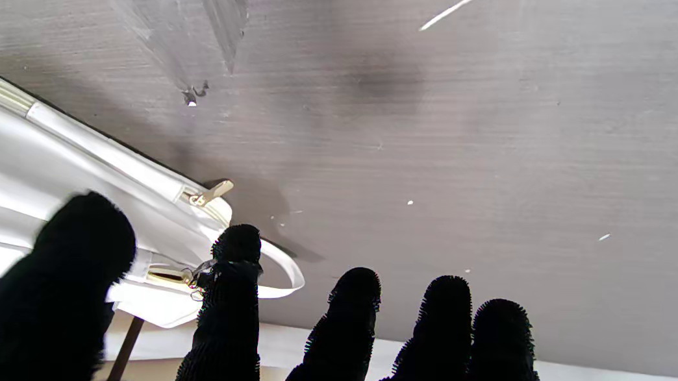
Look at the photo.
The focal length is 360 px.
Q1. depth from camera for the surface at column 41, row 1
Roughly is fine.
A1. 166 mm

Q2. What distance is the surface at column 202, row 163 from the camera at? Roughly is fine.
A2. 263 mm

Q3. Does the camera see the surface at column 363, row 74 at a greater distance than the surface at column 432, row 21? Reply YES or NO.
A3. YES

